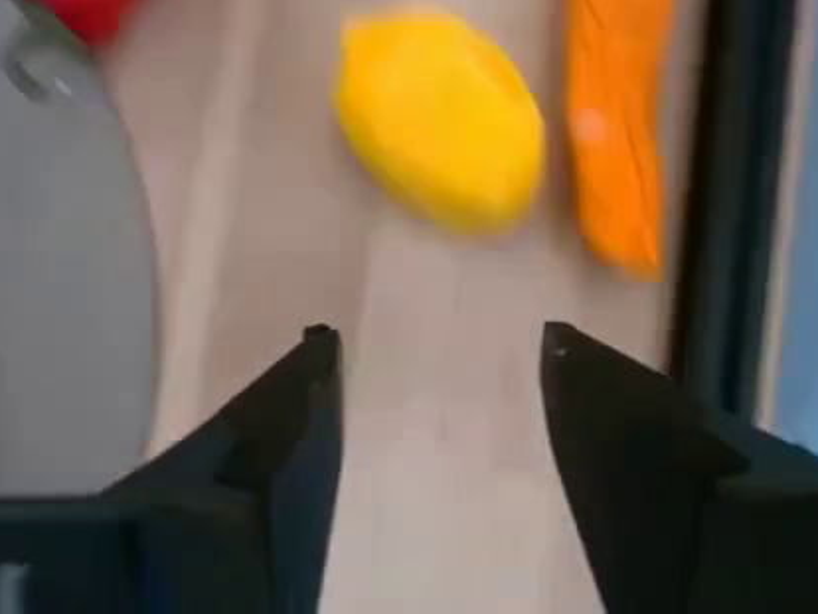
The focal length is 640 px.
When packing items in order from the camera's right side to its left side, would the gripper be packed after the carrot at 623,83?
yes
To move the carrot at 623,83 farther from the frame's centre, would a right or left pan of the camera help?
left
